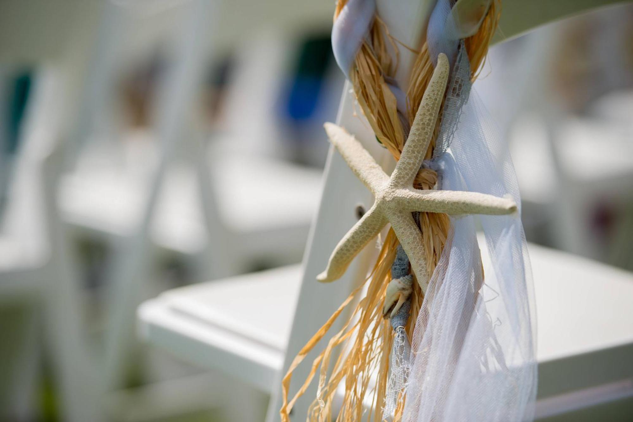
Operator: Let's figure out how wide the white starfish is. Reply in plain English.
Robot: 4.8 inches or so.
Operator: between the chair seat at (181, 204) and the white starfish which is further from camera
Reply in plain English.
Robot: The chair seat sits farther back.
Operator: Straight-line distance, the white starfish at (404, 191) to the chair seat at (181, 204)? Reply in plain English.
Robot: My estimate is 39.9 inches.
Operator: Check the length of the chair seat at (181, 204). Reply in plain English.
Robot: Looks like 15.4 inches.
